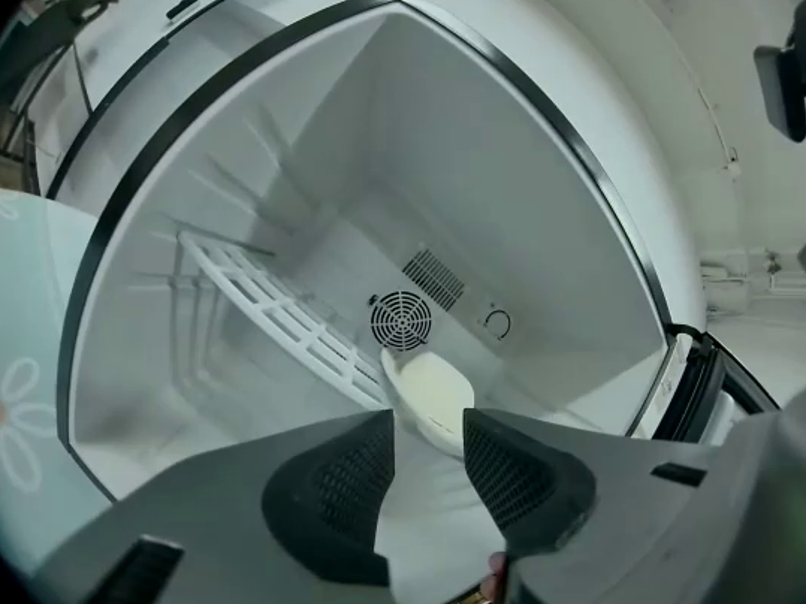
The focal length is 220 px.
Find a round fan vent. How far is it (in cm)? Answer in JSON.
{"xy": [400, 317], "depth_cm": 28.7}
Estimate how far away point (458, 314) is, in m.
0.317
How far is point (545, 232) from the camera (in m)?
0.176
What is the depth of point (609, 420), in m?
0.165
